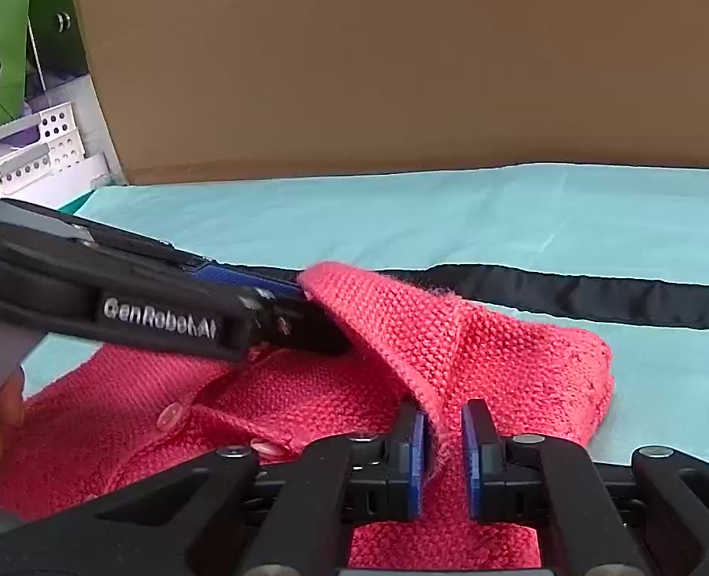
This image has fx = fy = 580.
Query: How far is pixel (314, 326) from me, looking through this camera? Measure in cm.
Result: 17.6
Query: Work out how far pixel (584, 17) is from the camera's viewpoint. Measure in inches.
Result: 13.4
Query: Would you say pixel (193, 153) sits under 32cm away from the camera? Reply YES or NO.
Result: NO
